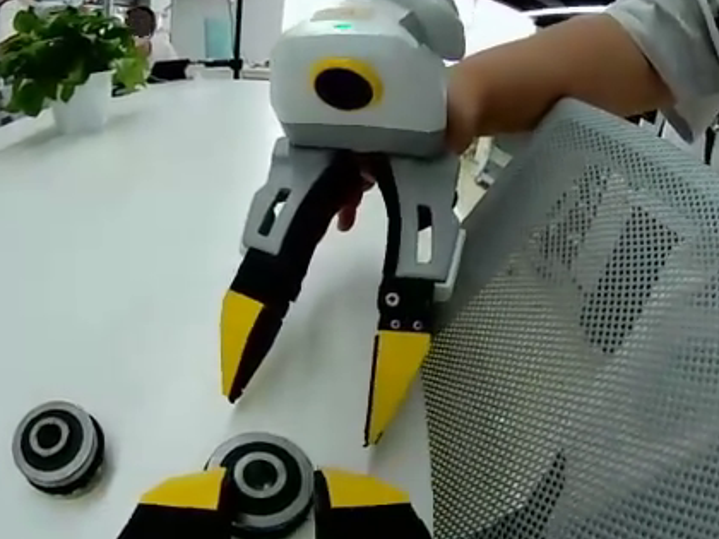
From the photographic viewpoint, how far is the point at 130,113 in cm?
69.8

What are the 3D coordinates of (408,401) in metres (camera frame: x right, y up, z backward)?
(0.028, -0.068, -0.183)

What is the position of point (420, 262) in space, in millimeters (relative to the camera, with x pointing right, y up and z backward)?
(25, 3, -148)

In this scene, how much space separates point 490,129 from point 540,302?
4.96 inches

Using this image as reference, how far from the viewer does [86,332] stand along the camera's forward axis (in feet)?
0.54

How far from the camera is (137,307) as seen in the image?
19.3 centimetres

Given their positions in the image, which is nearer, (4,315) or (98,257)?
(4,315)

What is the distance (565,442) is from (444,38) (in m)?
0.18

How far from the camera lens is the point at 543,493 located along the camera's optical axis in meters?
0.13

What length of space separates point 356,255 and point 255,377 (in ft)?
0.48

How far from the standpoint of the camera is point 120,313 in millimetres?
184

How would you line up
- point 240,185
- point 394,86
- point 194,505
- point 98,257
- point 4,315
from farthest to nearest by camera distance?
point 240,185 → point 98,257 → point 4,315 → point 394,86 → point 194,505

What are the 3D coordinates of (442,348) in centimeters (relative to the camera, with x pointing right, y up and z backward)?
(5.9, -5.3, -24.5)

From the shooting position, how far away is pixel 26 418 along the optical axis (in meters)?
0.10

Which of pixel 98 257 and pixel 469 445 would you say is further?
pixel 98 257

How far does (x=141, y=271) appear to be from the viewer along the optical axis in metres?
0.22

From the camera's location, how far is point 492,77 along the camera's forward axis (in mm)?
214

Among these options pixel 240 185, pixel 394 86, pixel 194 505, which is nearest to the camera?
pixel 194 505

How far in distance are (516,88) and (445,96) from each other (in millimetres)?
125

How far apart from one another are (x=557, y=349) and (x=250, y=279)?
161mm

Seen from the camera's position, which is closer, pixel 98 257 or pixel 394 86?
pixel 394 86

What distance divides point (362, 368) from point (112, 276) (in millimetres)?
180

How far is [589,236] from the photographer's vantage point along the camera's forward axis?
0.18 m
